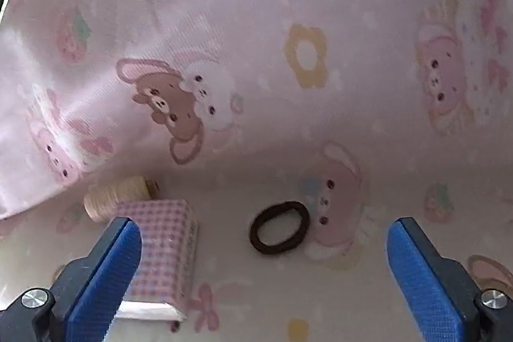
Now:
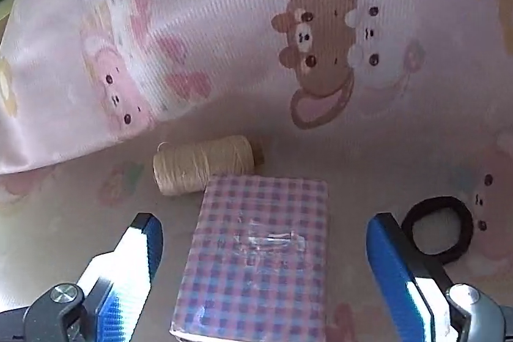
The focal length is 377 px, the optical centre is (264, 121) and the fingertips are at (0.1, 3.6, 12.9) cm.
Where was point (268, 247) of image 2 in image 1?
[147, 247]
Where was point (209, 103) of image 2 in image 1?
[115, 156]
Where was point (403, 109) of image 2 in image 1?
[239, 141]
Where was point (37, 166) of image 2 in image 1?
[14, 212]
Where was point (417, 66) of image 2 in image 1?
[241, 110]
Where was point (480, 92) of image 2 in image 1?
[291, 120]
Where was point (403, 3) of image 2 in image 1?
[216, 68]
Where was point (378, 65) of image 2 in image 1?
[215, 113]
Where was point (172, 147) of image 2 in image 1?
[96, 189]
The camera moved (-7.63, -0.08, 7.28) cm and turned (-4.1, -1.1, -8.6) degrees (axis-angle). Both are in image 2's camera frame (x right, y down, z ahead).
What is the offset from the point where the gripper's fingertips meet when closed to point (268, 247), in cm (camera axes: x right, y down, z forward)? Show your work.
Same point in image 1: (147, 247)
Lens distortion: too large to triangulate
Estimated depth ~ 13.4 cm
Right of the camera ~ 0.1 cm
Down from the camera ~ 4.7 cm
Offset = (right, down, depth) - fingertips = (0.1, 4.7, 13.4) - (0.1, 3.6, 12.9) = (0.0, 1.1, 0.5) cm
Between the fingers? maybe
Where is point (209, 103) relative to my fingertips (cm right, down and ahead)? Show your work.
Same point in image 1: (115, 156)
Lens distortion: too large to triangulate
Estimated depth ~ 18.4 cm
Right of the camera = (x - centre x) * depth / focal length = (209 - 264) * 18.4 / 377 = -2.7 cm
Down from the camera = (y - centre y) * depth / focal length = (103 - 121) * 18.4 / 377 = -0.9 cm
Offset = (right, down, depth) - fingertips = (-2.7, -0.9, 18.4) - (0.1, 3.6, 12.9) = (-2.8, -4.5, 5.5) cm
Between the fingers? no
